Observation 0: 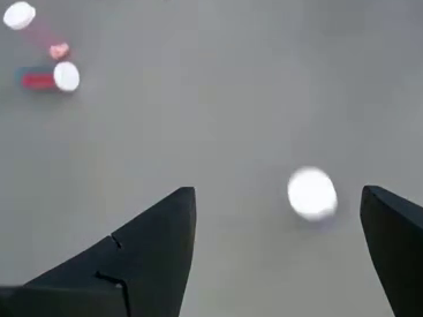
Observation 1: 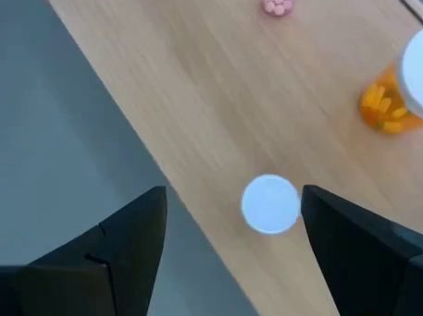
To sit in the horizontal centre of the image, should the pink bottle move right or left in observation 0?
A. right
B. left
A
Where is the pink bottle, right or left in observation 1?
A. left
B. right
B
